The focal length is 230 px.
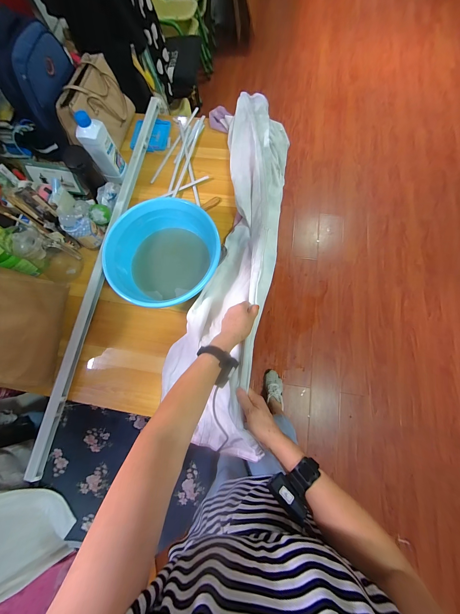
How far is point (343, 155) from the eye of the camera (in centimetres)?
171.6

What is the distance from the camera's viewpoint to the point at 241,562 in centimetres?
28.1

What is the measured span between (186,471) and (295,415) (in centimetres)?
76.0

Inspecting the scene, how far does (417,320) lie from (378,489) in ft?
3.109

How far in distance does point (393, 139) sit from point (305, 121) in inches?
25.89

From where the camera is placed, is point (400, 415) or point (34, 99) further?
point (400, 415)

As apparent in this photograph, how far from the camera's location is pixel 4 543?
650mm

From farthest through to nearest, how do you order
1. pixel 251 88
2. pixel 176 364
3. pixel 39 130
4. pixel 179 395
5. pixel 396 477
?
pixel 251 88 → pixel 396 477 → pixel 39 130 → pixel 176 364 → pixel 179 395

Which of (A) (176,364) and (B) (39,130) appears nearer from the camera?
(A) (176,364)

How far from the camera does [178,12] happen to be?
1543mm

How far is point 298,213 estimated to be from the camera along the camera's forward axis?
1.642 m

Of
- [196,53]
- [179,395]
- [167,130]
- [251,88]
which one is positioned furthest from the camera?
[251,88]

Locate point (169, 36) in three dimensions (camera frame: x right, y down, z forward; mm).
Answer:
(-363, -1613, 1395)

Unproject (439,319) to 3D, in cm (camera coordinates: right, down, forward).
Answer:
(125.2, 7.6, 140.2)

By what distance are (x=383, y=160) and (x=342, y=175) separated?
31.9 cm

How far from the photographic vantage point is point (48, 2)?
0.865 meters

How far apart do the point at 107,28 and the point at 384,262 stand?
70.50 inches

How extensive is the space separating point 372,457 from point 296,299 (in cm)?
93.6

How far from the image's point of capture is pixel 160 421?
347 millimetres

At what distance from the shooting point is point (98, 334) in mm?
775

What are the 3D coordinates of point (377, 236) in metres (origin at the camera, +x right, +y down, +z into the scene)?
(0.990, -0.473, 1.568)

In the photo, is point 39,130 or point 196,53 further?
point 196,53

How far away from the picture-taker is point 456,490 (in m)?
1.183
